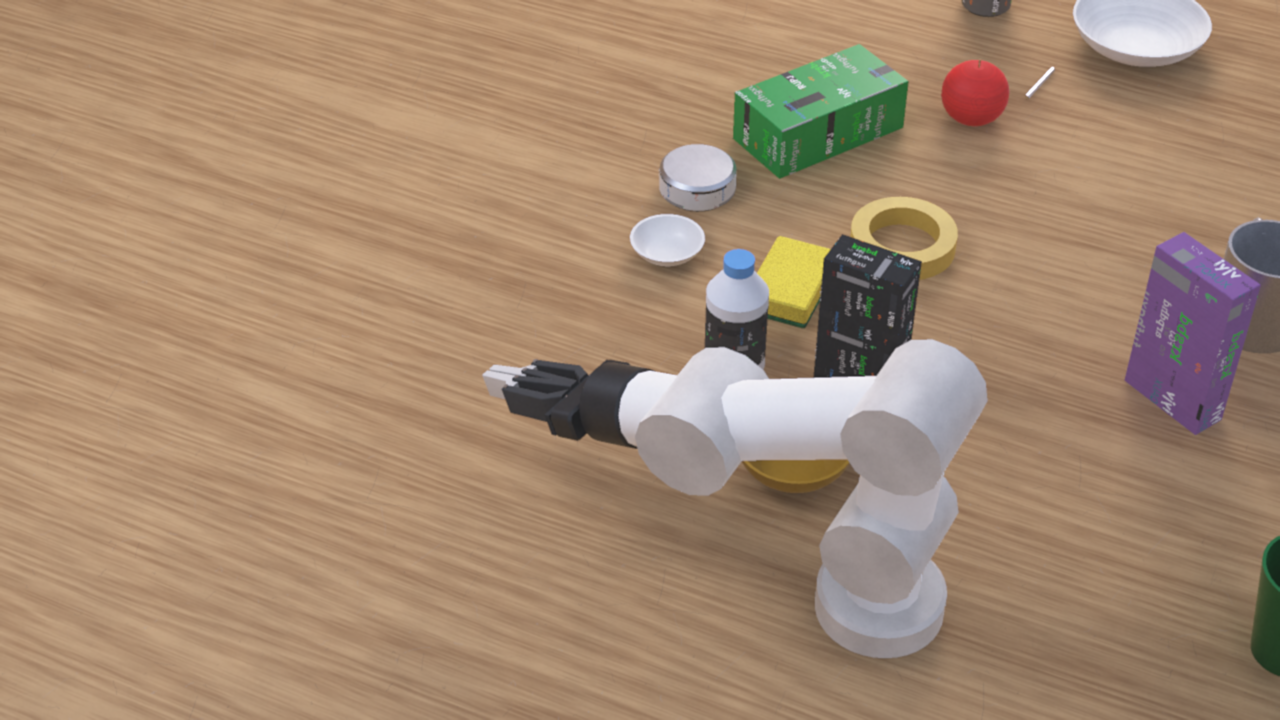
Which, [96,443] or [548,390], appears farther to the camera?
[96,443]

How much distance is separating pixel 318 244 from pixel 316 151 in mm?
169

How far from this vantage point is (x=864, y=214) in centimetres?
207.9

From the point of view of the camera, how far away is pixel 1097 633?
1.69 metres

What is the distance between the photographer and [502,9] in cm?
241.8

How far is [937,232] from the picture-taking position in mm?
2072

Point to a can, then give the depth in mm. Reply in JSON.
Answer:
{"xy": [697, 178], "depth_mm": 2107}

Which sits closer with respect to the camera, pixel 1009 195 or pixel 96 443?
pixel 96 443

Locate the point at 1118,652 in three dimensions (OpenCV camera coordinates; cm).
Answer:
(41.6, 25.4, 167.1)

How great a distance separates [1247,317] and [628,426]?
0.60m

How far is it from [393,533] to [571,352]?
0.959 ft

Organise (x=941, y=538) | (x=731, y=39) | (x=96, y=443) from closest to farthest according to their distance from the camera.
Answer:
(x=941, y=538) → (x=96, y=443) → (x=731, y=39)

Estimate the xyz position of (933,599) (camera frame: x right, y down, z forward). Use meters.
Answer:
(0.255, 0.208, 1.670)

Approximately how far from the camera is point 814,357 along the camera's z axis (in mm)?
1947

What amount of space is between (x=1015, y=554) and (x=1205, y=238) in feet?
1.74

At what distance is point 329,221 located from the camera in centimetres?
210.7

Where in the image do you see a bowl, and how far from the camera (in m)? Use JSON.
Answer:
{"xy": [667, 239], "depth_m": 2.079}

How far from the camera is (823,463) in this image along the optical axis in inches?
72.14

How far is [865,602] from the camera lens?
1.66 meters
